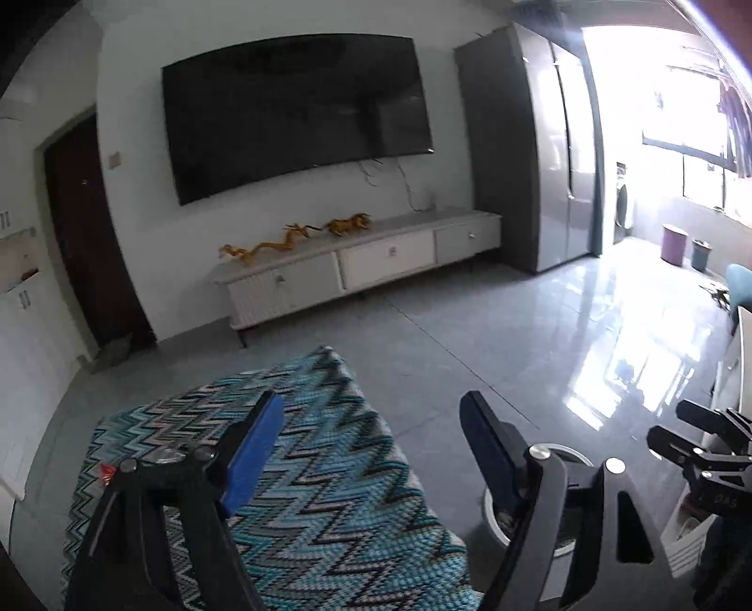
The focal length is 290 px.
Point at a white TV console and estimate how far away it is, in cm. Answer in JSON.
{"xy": [325, 268], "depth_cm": 145.9}
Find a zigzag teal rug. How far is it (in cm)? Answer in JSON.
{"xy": [338, 527], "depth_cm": 23.7}
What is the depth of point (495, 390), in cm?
96.4
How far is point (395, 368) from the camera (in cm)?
116.3
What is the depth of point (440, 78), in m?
1.473
